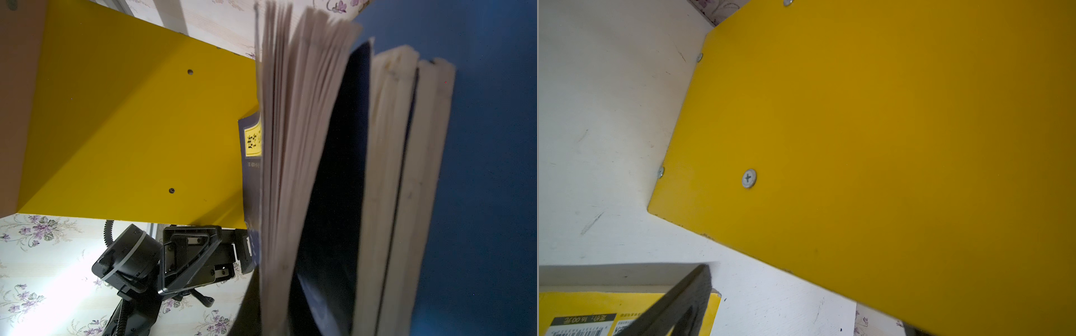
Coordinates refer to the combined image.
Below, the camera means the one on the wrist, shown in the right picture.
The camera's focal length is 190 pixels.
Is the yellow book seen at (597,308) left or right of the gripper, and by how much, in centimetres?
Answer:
15.9 centimetres left
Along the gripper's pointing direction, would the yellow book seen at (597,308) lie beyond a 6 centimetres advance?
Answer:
nope
